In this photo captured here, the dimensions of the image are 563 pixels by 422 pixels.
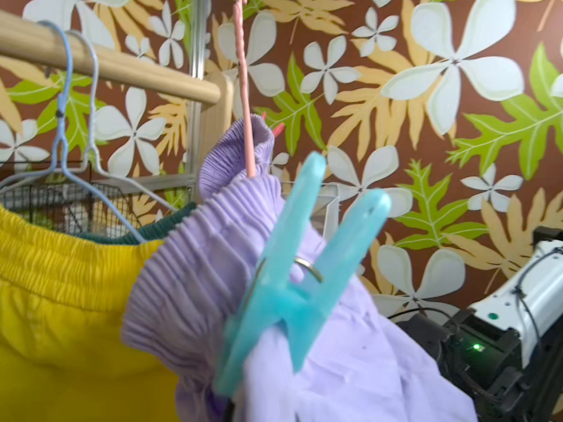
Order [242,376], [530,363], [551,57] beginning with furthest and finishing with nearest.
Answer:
[551,57]
[530,363]
[242,376]

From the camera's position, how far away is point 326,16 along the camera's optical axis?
0.754 meters

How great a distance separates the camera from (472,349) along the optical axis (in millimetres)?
363

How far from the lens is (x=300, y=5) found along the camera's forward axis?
2.533 feet

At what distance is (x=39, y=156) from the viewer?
52.3 centimetres

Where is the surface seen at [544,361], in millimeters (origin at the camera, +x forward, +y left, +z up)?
(441, -343, -184)

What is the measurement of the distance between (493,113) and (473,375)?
53.2 cm

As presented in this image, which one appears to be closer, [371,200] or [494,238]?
[371,200]

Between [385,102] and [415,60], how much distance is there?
0.326 feet

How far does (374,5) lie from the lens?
71.3cm

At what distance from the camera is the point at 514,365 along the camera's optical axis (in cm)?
34.8

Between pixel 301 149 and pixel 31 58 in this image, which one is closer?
pixel 31 58

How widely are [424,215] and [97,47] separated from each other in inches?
27.70

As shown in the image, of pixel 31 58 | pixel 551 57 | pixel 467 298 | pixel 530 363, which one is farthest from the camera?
pixel 467 298

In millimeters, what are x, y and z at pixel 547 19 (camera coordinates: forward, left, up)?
(620, -502, 342)

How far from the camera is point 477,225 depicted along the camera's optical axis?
712 millimetres

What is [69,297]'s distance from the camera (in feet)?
0.754

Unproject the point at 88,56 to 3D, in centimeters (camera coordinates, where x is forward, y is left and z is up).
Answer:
(24.7, 16.2, 12.1)

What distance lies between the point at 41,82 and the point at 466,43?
0.821m

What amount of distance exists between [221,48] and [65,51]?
2.365ft

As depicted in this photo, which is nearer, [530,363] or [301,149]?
[530,363]

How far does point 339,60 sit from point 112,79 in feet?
1.996

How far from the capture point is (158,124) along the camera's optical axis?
31.25 inches
